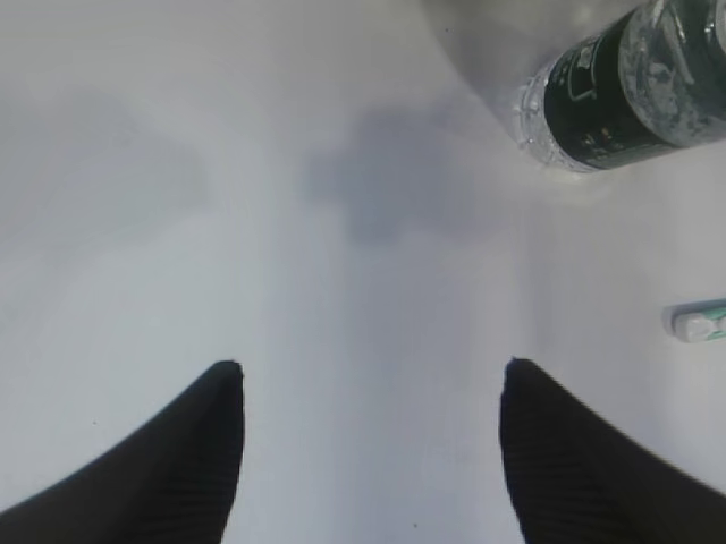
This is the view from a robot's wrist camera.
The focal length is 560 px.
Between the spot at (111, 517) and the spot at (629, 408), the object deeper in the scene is the spot at (629, 408).
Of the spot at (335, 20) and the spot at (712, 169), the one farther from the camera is the spot at (712, 169).
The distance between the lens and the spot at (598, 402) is 0.299 metres.
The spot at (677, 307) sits 0.307 metres from the camera.
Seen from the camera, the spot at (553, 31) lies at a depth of 0.292 metres.
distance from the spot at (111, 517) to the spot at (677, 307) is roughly 0.314 metres
